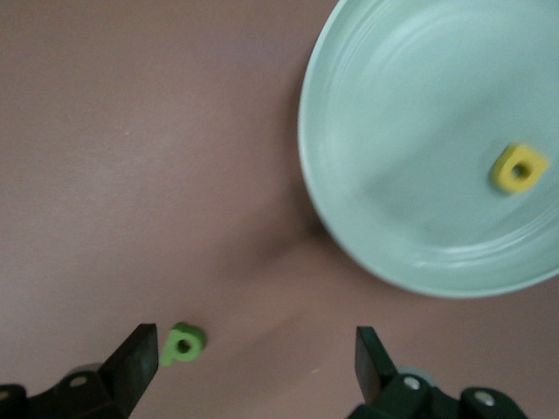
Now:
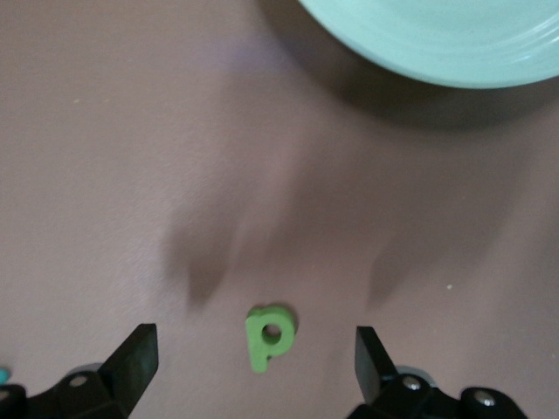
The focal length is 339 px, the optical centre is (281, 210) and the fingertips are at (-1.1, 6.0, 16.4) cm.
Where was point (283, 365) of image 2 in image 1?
[181, 367]
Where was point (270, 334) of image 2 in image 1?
[183, 345]
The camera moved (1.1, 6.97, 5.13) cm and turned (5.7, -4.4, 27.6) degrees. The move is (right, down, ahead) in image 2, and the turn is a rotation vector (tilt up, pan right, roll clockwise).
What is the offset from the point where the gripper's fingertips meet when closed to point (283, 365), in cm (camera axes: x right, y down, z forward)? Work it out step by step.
Match in image 1: (181, 367)
Lens distortion: small
With the camera's turn undone = (181, 367) rotated by (-5.7, 4.4, -27.6) degrees = (298, 431)
Disparity in y = 431 − 365 = 66 px
Pixels from centre = 431 − 210 = 221 px
Depth = (focal length × move down − pixels from centre × move ahead) ÷ disparity = (339 × 6.97 − 221 × 5.13) ÷ 66 = (2362.83 − 1133.73) ÷ 66 = 1229.1 ÷ 66 = 18.6 cm
Right of the camera = (x − centre x) × depth ÷ focal length = (283 − 281) × 18.6 ÷ 339 = 0.1 cm
Down from the camera = (y − centre y) × depth ÷ focal length = (365 − 210) × 18.6 ÷ 339 = 8.5 cm
Offset = (right, down, depth) − fingertips = (0.1, 8.5, 18.6) − (-1.1, 6.0, 16.4) = (1.2, 2.5, 2.2) cm
Between the fingers? no
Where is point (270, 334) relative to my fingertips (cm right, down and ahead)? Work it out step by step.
Match in image 1: (183, 345)
Lens distortion: small
With the camera's turn undone = (183, 345) rotated by (-5.7, 4.4, -27.6) degrees = (290, 408)
Disparity in y = 408 − 334 = 74 px
Pixels from centre = 408 − 210 = 198 px
Depth = (focal length × move down − pixels from centre × move ahead) ÷ disparity = (339 × 6.97 − 198 × 5.13) ÷ 74 = (2362.83 − 1015.74) ÷ 74 = 1347.09 ÷ 74 = 18.2 cm
Right of the camera = (x − centre x) × depth ÷ focal length = (270 − 281) × 18.2 ÷ 339 = -0.6 cm
Down from the camera = (y − centre y) × depth ÷ focal length = (334 − 210) × 18.2 ÷ 339 = 6.7 cm
Offset = (right, down, depth) − fingertips = (-0.6, 6.7, 18.2) − (-1.1, 6.0, 16.4) = (0.5, 0.7, 1.8) cm
Between the fingers? no
